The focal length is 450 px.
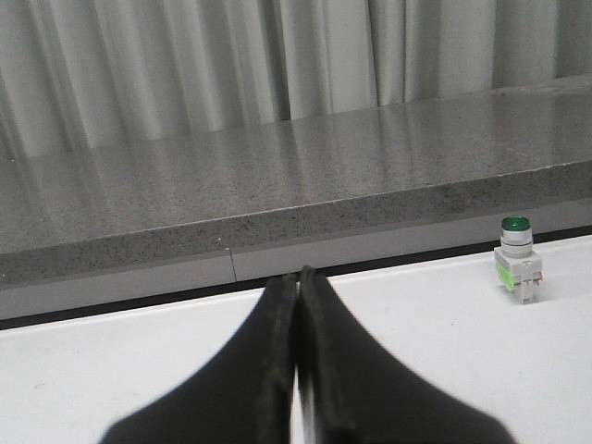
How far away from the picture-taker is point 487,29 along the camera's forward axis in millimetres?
1093

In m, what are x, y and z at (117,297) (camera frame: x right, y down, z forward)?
(-0.213, 0.114, 0.544)

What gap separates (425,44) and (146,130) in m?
0.709

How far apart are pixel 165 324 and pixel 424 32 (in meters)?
0.910

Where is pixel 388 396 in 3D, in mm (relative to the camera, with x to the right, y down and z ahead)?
(14, 29, 67)

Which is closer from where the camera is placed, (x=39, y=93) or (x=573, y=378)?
(x=573, y=378)

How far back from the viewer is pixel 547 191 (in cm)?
52.0

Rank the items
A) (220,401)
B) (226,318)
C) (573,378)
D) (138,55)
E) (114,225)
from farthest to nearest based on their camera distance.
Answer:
(138,55)
(114,225)
(226,318)
(573,378)
(220,401)

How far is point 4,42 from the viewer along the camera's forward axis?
3.321 ft

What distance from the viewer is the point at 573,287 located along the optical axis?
457mm

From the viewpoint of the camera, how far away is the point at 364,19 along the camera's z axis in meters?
1.032

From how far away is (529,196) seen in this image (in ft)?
1.710

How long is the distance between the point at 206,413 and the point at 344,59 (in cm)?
107.9

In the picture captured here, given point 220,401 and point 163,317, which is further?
point 163,317

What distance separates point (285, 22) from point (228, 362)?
1.044 meters

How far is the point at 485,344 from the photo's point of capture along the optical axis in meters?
0.397

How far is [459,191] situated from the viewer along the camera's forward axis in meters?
0.514

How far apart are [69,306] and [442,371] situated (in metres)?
0.425

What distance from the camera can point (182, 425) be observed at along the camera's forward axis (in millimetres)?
60

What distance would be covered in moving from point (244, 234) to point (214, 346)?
0.127m

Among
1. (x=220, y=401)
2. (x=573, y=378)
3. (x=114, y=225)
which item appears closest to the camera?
(x=220, y=401)

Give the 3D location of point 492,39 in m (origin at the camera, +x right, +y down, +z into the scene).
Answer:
(0.470, -0.389, 1.097)

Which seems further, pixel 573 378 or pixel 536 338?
pixel 536 338
